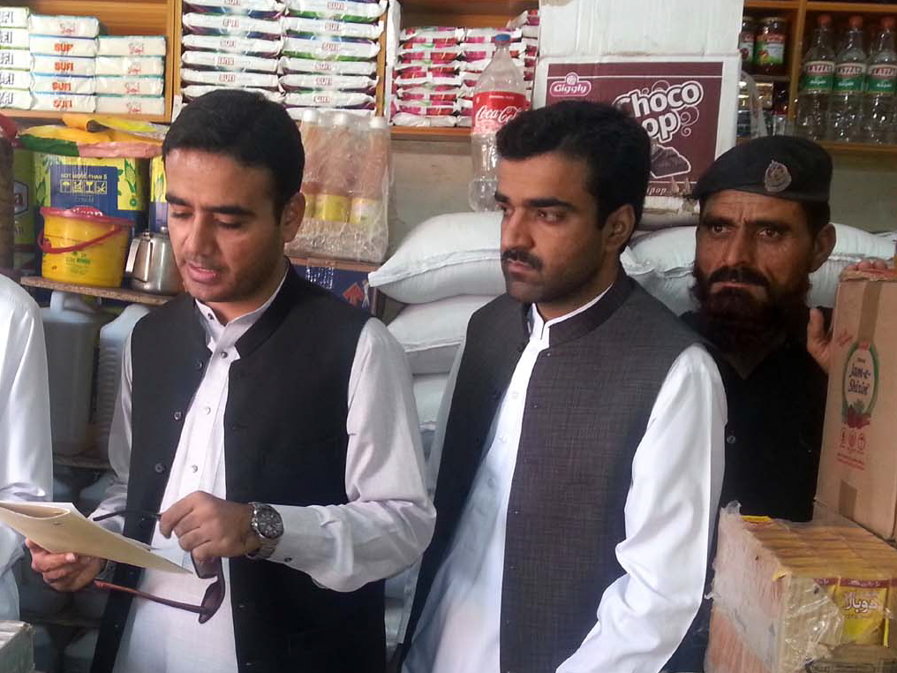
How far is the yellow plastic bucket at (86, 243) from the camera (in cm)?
266.0
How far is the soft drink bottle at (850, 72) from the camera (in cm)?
308.4
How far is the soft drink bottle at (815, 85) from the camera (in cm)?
308.2
